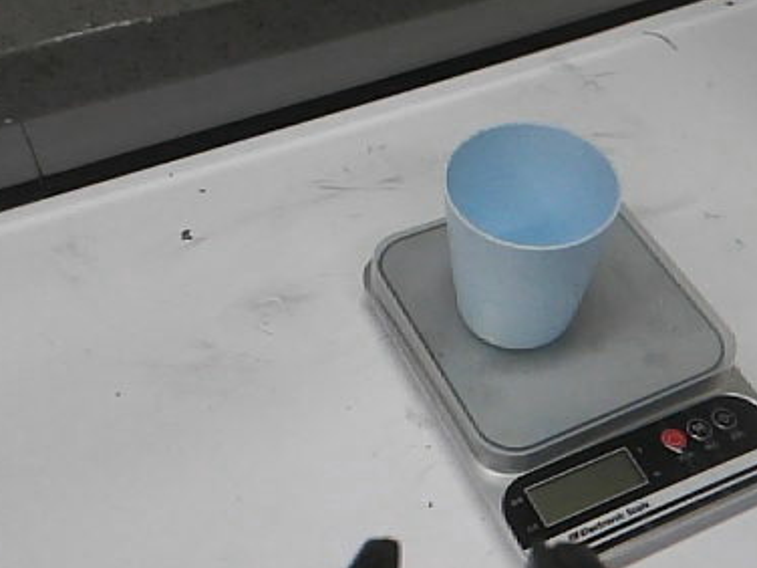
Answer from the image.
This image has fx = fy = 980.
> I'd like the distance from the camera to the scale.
45.3 cm.
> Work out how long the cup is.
9.8 cm.
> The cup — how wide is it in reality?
6.4 cm.
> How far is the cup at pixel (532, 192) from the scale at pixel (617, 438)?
11.9 cm.
